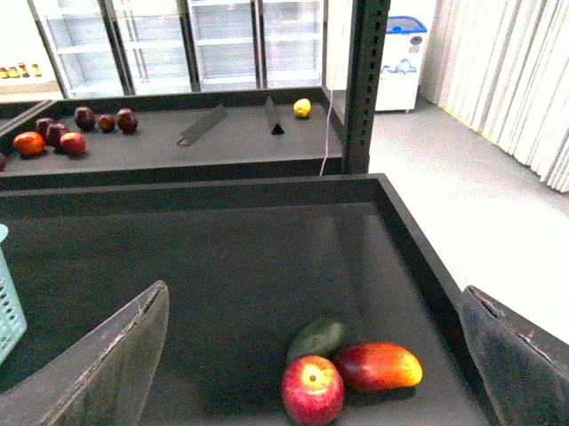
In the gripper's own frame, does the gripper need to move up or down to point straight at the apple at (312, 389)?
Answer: down
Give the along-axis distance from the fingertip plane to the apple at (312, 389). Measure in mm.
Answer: 188
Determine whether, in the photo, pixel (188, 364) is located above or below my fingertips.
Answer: below
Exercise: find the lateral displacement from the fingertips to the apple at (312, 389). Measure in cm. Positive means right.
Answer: 2.5
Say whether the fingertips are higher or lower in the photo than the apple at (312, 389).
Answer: higher
